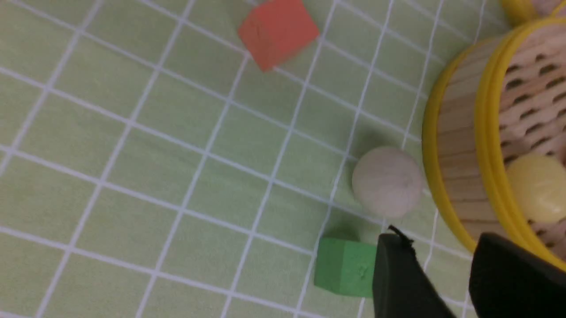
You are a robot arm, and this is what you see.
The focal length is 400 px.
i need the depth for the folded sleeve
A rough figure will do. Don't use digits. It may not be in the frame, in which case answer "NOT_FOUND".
NOT_FOUND

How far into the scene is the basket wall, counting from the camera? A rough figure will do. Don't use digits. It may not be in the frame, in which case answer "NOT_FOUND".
thirty centimetres

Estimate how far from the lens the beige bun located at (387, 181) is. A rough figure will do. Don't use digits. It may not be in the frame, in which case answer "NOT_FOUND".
twenty-seven centimetres

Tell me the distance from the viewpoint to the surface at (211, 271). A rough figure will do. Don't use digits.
twenty-five centimetres

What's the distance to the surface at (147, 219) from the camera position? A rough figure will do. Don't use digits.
twenty-four centimetres

